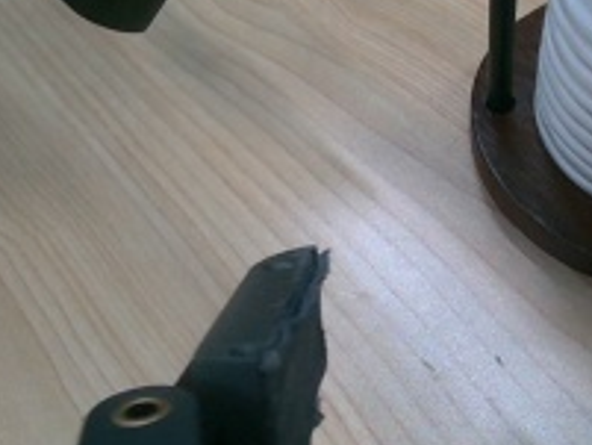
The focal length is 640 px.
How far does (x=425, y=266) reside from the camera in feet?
0.553

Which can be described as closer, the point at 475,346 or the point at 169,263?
the point at 475,346

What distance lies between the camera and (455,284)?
16.4 cm

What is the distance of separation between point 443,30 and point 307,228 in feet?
0.288

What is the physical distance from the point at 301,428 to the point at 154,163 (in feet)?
0.458

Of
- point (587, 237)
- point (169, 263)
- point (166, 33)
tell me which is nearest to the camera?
point (587, 237)

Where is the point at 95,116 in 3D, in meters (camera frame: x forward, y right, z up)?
(0.224, -0.063, 0.034)

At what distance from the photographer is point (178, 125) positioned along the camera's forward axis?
0.706 ft

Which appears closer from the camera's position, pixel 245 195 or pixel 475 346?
pixel 475 346

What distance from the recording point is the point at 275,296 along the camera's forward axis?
8.5 cm

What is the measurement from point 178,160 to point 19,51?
8.4 centimetres

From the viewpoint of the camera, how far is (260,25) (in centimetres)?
23.4

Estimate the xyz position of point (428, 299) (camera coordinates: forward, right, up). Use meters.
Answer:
(0.163, 0.035, -0.020)

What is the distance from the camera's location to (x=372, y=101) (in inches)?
8.06

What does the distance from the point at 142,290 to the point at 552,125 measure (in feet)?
0.388

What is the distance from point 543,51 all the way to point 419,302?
2.83 inches

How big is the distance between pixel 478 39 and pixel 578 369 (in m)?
0.118

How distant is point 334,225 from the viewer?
0.182m

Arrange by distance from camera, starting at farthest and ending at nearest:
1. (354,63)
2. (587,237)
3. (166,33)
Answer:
(166,33)
(354,63)
(587,237)

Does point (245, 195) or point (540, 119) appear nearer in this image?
point (540, 119)

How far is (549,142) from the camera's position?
0.164 m

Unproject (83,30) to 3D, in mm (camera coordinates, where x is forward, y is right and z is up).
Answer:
(249, -73, 68)

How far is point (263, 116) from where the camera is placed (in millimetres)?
210
